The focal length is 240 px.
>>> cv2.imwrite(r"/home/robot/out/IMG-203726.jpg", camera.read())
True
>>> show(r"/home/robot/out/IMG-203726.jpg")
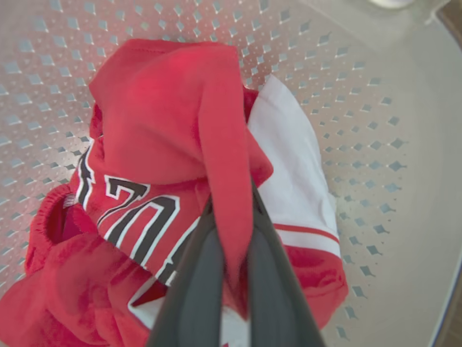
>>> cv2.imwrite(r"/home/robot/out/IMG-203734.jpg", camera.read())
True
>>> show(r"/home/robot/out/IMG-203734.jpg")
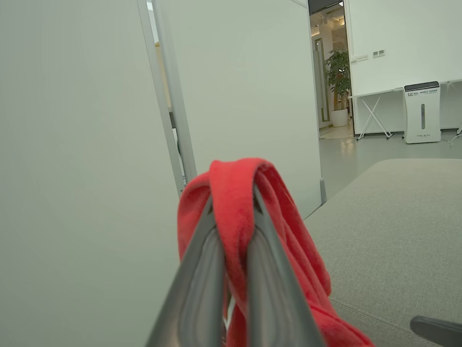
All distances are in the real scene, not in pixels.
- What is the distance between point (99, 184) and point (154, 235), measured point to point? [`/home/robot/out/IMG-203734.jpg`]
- 199 mm.
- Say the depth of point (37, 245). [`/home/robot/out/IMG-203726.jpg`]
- 158 mm.
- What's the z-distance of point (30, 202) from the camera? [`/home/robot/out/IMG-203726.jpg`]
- 156 mm.
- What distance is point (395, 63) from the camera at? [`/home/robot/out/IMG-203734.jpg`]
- 3033 mm.
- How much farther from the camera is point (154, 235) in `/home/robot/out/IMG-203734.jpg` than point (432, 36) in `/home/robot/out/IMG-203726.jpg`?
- 544 mm.
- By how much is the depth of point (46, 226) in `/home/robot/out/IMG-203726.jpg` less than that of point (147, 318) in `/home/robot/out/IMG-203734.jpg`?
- 465 mm.
